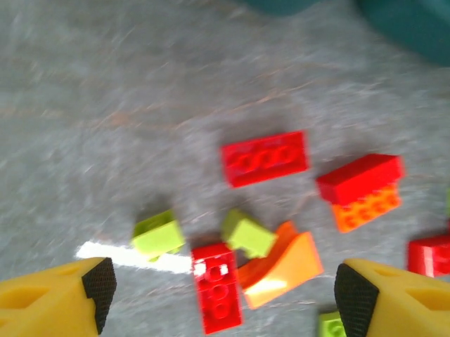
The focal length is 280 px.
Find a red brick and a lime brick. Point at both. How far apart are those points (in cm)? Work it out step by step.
Red brick: pixel (215, 303), depth ≈ 21.5 cm
Lime brick: pixel (247, 234), depth ≈ 20.1 cm
Difference across the image ≈ 6.2 cm
Depth difference = 21.5 − 20.1 = 1.4 cm
Straight-line distance = √(difference across the image² + depth difference²) = √(6.2² + 1.4²) = 6.4 cm
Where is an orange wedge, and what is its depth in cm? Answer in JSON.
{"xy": [283, 270], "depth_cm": 21.1}
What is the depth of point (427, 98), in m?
0.262
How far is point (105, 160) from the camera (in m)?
0.203
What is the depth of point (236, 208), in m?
0.231
